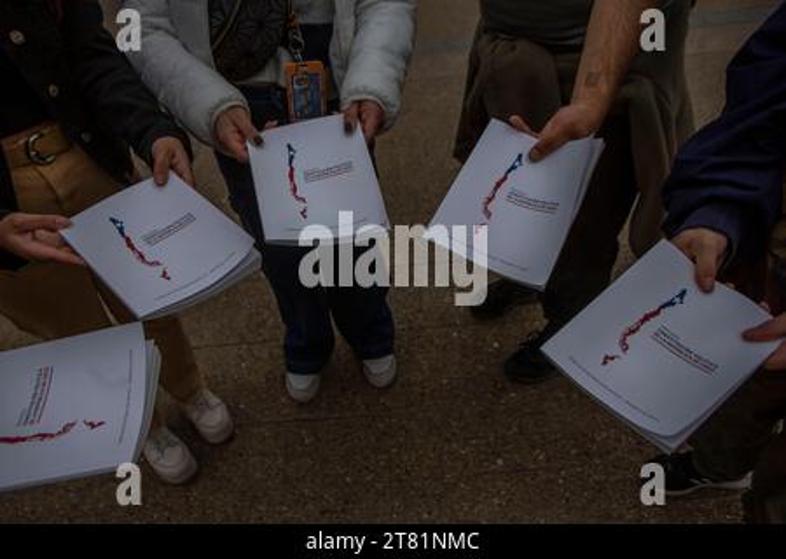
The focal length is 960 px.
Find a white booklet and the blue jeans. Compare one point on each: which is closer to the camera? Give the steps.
White booklet: at (661, 348), depth ~ 147.5 cm
Blue jeans: at (285, 273), depth ~ 191.8 cm
Compare the depths: 147.5 < 191.8
Closer to the camera: white booklet
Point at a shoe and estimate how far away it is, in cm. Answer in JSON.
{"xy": [692, 477], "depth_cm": 191.0}
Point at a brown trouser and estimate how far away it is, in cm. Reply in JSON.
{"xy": [537, 102], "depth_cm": 174.2}
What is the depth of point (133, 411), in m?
1.530
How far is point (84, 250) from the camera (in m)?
1.600
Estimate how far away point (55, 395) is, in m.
1.565
